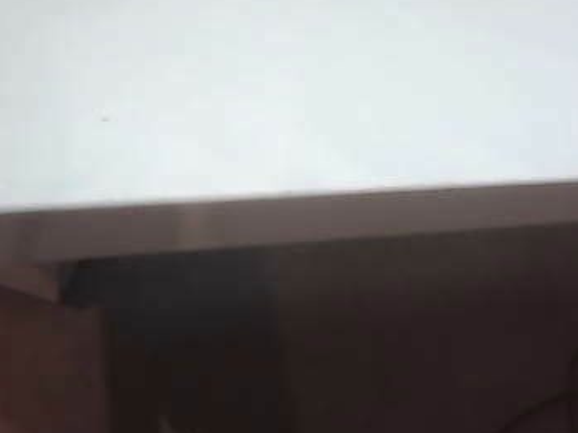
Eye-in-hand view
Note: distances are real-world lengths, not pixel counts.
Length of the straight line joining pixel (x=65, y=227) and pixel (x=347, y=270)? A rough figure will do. The distance is about 884 millimeters.
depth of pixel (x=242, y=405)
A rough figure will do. 918 millimeters.
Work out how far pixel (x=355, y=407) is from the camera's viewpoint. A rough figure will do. Maybe 951 millimeters.
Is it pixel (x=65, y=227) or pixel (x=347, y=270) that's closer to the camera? The nearer one is pixel (x=65, y=227).
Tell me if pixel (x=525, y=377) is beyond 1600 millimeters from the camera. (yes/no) No
